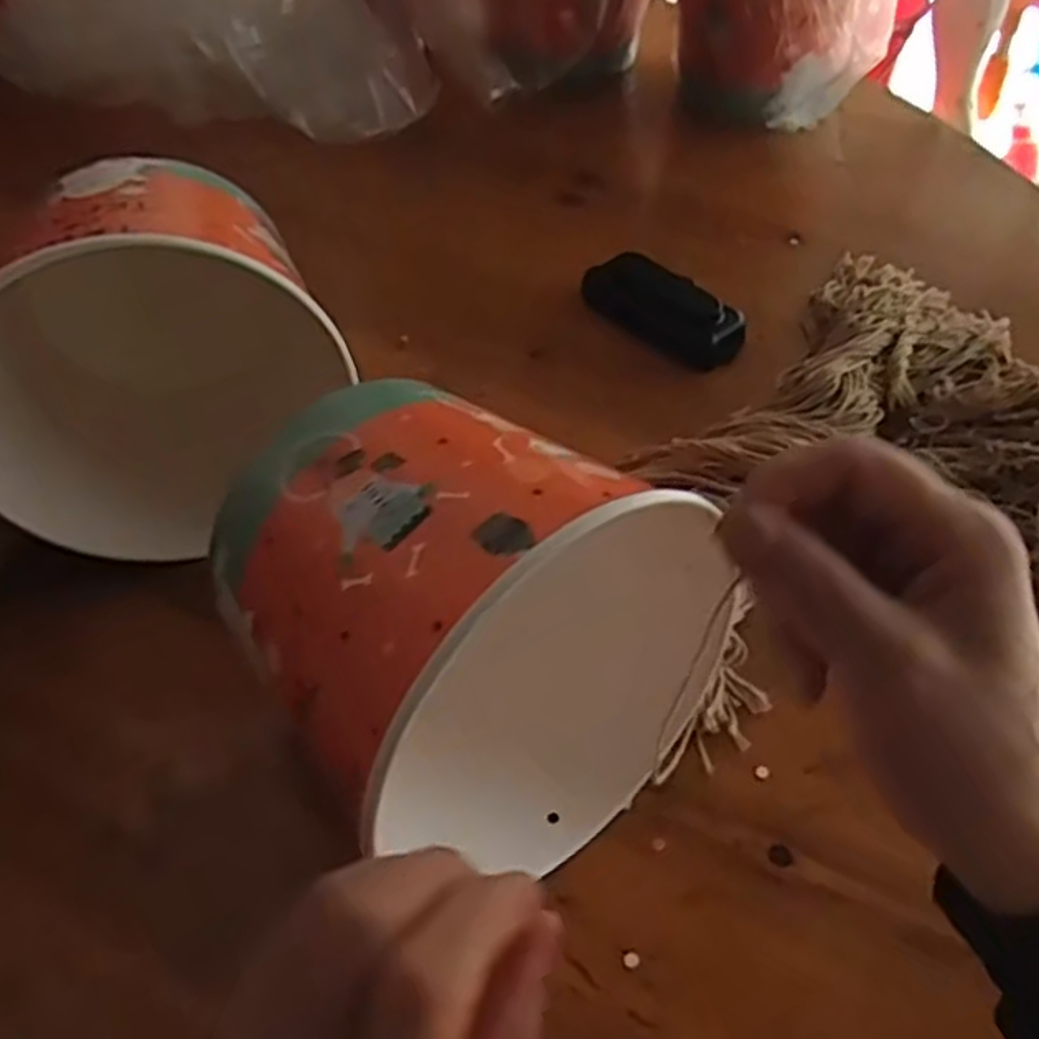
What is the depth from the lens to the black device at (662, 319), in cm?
60.4
